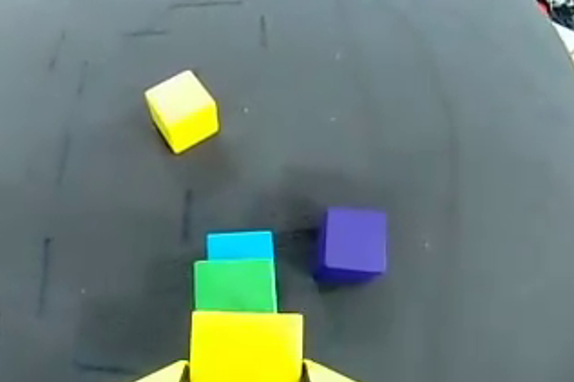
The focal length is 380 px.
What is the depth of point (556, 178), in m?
0.22
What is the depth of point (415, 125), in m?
0.23
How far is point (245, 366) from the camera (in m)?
0.11
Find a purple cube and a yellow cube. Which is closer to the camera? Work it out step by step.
Purple cube: at (353, 241), depth ≈ 17.6 cm
Yellow cube: at (183, 109), depth ≈ 19.9 cm
Compare the depths: 17.6 < 19.9
Closer: purple cube
